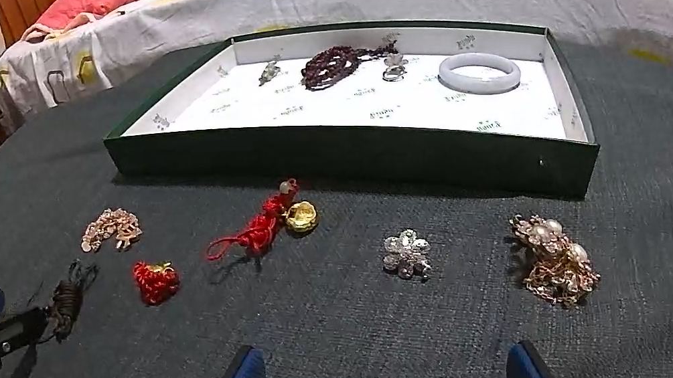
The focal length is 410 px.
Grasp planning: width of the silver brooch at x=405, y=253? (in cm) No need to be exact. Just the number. 2
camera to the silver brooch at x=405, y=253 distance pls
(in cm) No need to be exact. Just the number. 18
